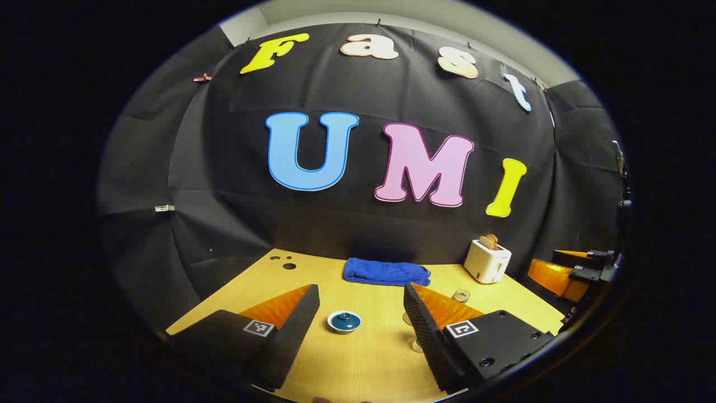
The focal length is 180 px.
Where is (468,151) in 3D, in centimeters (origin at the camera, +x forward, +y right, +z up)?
(57.5, 40.4, 23.2)

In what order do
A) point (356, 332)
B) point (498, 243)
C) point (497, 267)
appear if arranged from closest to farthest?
point (356, 332) → point (497, 267) → point (498, 243)

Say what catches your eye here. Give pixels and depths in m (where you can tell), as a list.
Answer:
- bottle (415,342)
- wooden table (369,364)
- teacup (343,322): 0.339 m
- white toaster (487,261): 0.557 m
- folded blue towel (386,272): 0.707 m

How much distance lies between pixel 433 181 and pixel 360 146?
301 millimetres

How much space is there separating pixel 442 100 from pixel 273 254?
1.05m

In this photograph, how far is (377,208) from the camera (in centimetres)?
67.3

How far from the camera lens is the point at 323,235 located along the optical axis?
2.373 feet

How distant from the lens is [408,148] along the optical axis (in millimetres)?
588

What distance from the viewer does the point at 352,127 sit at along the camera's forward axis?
0.57 meters

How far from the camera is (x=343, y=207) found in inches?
26.48

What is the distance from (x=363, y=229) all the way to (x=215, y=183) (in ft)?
2.29

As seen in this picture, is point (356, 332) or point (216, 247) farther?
point (216, 247)

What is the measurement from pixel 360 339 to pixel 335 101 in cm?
82.2

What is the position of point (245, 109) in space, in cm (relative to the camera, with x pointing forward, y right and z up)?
(51.5, -46.9, 44.0)

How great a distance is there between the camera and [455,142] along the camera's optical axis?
1.864 ft

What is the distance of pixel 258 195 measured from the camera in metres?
0.64

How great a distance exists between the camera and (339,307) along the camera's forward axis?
0.46 m

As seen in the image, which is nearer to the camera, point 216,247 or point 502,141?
point 502,141
